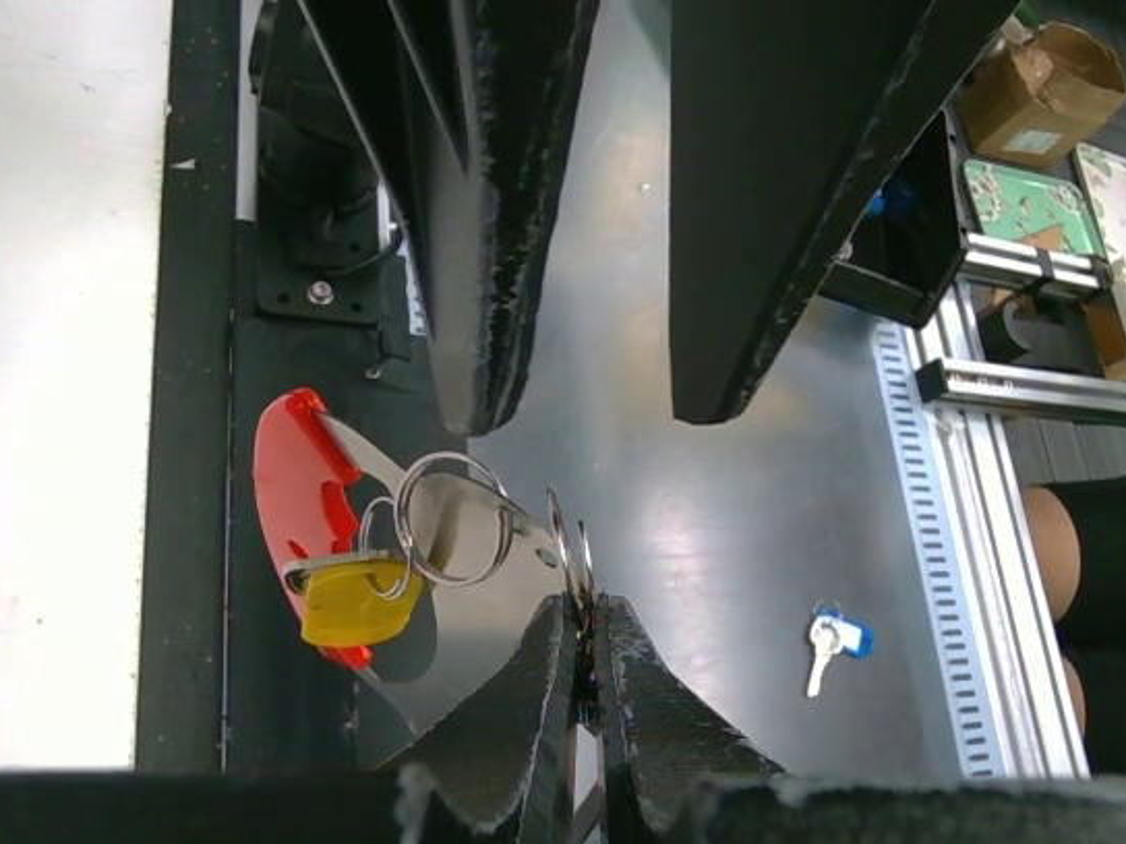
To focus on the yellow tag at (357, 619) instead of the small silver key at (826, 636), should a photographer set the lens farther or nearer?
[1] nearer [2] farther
[1] nearer
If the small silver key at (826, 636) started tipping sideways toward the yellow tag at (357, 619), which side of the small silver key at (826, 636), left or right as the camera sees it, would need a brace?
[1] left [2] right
[1] left
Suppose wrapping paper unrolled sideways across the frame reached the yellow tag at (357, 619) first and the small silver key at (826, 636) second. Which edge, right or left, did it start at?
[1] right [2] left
[2] left
